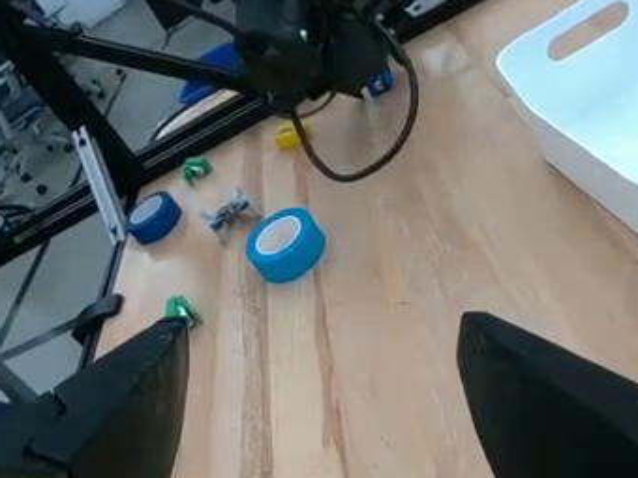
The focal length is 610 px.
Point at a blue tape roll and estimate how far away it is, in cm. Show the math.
Position in the image: (288, 240)
Edge pixels: (256, 266), (316, 224)
Apparent span = √((316 - 256)² + (266 - 224)²) = 73 px
Real span ≈ 5.8 cm
Depth = focal length × real span / apparent span = 610 × 5.8 / 73 = 48.5 cm
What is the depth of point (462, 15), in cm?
66.0
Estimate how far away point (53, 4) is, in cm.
469.8
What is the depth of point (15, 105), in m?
3.844
